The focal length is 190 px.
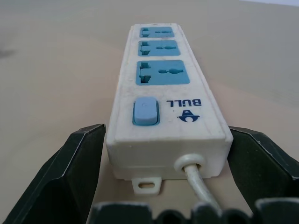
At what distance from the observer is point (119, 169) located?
90mm

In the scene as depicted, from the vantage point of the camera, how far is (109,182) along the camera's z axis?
4.21 inches

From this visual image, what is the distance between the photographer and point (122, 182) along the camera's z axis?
0.11 metres

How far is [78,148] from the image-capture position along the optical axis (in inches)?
2.70

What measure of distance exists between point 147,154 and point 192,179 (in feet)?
0.08

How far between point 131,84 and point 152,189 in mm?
60

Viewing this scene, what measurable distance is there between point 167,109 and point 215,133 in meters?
0.03

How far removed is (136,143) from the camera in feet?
0.26

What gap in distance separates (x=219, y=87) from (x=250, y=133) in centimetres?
10.2

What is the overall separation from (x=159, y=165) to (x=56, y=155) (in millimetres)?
46

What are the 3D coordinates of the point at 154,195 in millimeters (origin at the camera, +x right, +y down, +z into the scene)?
(4, 44, 98)

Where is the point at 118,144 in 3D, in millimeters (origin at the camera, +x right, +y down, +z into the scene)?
(-12, 14, 78)

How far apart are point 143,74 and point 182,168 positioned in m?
0.06

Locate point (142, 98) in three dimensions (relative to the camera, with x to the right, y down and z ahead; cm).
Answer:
(-0.2, -0.7, 9.3)

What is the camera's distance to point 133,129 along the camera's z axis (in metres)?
0.08

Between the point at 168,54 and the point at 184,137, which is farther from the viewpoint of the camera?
the point at 168,54

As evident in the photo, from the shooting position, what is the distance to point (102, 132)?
0.10 meters

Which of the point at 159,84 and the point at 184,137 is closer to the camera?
the point at 184,137

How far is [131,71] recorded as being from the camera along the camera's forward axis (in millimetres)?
122

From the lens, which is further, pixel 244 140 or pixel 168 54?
pixel 168 54

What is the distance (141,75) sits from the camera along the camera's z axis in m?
0.12
